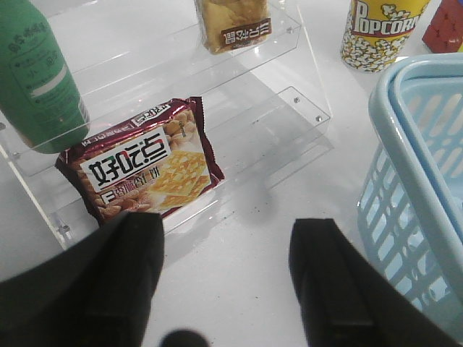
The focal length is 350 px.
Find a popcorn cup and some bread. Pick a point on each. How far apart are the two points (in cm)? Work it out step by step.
Popcorn cup: at (380, 32), depth ≈ 51.0 cm
Bread: at (231, 24), depth ≈ 39.5 cm
Difference across the image ≈ 21.4 cm
Depth difference = 51.0 - 39.5 = 11.5 cm
Total distance = √(difference across the image² + depth difference²) = √(21.4² + 11.5²) = 24.3 cm
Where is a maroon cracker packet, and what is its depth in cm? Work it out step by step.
Location: (141, 170)
Edge pixels: (82, 198), (208, 139)
Apparent size = √((208 - 82)² + (198 - 139)²) = 139 px
Real size ≈ 13.6 cm
Distance = focal length · real size / apparent size = 350 · 13.6 / 139 = 34.2 cm
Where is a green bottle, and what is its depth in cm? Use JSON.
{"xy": [36, 72], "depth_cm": 27.4}
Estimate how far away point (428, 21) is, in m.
0.65
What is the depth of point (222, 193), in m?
0.44
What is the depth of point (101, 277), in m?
0.09
